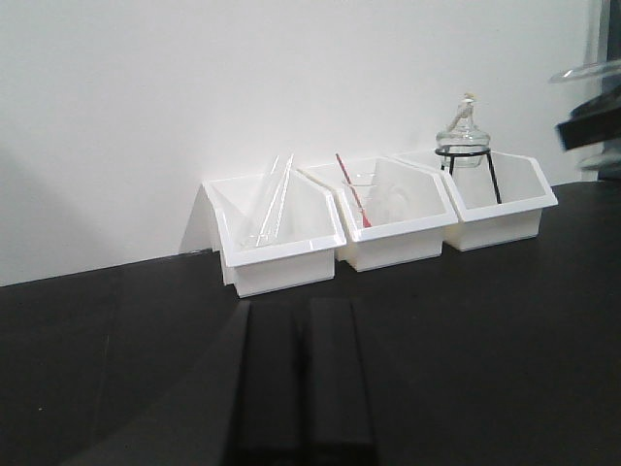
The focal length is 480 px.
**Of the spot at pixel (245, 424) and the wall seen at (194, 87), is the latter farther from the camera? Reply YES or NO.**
YES

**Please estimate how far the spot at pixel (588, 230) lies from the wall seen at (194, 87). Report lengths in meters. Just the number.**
0.625

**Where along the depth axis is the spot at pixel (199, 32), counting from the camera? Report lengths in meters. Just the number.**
0.704

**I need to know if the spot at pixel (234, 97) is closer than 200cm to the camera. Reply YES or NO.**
YES

